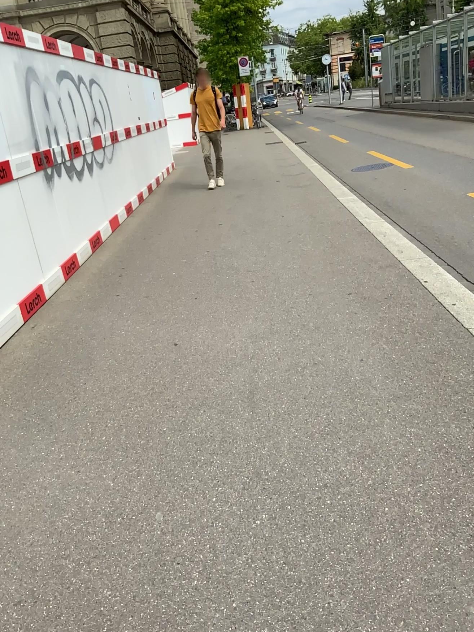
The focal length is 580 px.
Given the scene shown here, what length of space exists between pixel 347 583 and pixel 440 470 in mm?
652

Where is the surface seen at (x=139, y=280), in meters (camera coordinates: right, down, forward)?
(-0.82, -0.30, 4.86)

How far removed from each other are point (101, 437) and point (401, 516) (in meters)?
1.36

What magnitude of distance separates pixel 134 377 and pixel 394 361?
4.58ft

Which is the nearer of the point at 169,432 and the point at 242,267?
the point at 169,432

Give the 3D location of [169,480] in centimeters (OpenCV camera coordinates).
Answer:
(-27, 65, 228)

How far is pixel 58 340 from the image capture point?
12.6ft

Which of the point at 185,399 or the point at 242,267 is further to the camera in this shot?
the point at 242,267

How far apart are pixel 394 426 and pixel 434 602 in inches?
35.5

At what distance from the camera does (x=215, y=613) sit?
1.67 m

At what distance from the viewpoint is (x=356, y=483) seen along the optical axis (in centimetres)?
213

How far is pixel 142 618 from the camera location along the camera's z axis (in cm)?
168

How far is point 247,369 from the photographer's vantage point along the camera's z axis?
311cm

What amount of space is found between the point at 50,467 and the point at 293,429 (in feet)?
3.45

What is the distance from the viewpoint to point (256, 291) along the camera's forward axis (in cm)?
431

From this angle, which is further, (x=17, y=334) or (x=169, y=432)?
(x=17, y=334)

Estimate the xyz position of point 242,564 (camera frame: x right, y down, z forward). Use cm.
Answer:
(2, 78, 183)

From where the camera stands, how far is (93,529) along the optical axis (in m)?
2.06

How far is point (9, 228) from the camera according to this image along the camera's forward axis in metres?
4.18

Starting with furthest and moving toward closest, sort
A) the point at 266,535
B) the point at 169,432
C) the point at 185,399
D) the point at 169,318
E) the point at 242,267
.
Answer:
1. the point at 242,267
2. the point at 169,318
3. the point at 185,399
4. the point at 169,432
5. the point at 266,535

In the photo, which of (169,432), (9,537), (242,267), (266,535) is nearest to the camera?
(266,535)

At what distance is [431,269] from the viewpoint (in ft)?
14.4

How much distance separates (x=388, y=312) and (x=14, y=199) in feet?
9.26
